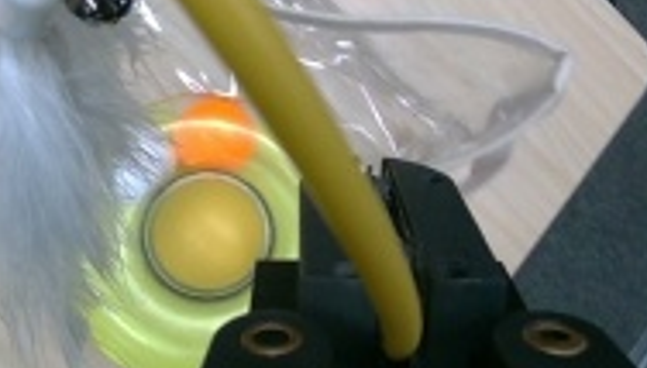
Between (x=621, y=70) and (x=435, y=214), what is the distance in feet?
1.708

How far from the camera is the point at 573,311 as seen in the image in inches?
51.52

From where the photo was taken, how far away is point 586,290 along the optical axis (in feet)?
4.319

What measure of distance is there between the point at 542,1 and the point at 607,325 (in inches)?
36.68

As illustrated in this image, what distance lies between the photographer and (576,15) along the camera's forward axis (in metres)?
0.554

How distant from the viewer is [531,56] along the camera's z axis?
312 millimetres

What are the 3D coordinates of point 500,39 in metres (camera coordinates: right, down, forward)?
(0.073, -0.060, 0.310)

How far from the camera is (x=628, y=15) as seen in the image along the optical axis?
1.345 metres

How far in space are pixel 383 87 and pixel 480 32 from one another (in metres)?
0.203

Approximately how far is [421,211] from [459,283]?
1.9cm

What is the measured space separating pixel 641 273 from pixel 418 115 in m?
0.992

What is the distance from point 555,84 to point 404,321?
24.5cm

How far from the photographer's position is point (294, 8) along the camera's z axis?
0.485 meters

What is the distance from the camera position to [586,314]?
1.316 metres

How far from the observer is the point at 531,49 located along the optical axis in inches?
12.15

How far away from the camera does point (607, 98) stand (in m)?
0.561

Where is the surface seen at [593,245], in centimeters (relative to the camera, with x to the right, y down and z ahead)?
(47.2, 10.8, 132.2)

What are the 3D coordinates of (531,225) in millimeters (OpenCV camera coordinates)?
(149, 29, 541)
